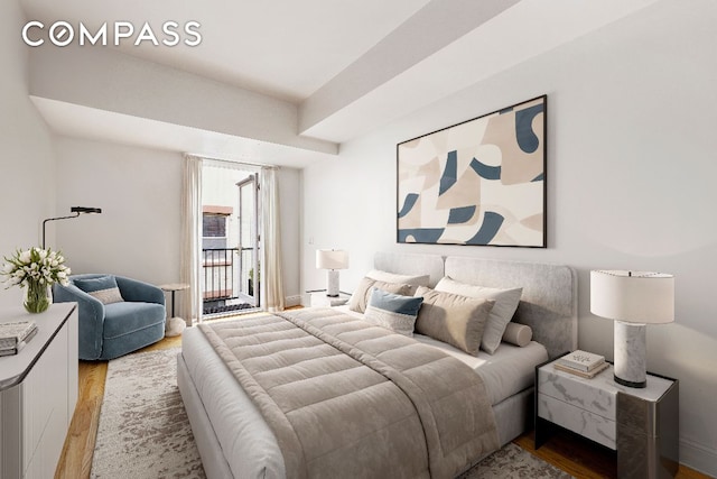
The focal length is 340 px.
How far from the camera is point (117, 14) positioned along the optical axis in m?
2.71

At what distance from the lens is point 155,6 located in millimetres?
2613

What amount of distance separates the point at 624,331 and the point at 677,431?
0.62 metres

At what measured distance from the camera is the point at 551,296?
2.43m

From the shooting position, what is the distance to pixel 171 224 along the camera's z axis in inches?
190

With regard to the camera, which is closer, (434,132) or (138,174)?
(434,132)

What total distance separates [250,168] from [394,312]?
3986 mm

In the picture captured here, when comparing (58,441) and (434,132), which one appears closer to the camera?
(58,441)

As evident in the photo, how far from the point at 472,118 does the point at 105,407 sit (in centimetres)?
374

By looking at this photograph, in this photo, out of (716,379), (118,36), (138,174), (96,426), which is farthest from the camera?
(138,174)

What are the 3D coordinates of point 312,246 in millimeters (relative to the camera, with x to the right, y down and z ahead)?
(-777, 112, 5645)

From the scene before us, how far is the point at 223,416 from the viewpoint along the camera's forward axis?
1.56 meters

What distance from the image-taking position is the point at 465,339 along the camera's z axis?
226 centimetres

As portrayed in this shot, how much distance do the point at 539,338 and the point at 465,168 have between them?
1.52 m

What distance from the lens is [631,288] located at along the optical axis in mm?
1688

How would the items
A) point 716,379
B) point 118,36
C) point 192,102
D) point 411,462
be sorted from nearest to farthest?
point 411,462 → point 716,379 → point 118,36 → point 192,102

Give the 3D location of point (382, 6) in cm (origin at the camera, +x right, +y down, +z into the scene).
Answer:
(18, -178, 257)

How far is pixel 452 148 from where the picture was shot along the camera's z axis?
3174mm

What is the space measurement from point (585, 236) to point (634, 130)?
710 mm

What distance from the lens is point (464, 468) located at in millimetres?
1708

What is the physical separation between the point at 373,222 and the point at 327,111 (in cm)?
141

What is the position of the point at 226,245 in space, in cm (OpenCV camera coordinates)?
(-295, 13, 757)
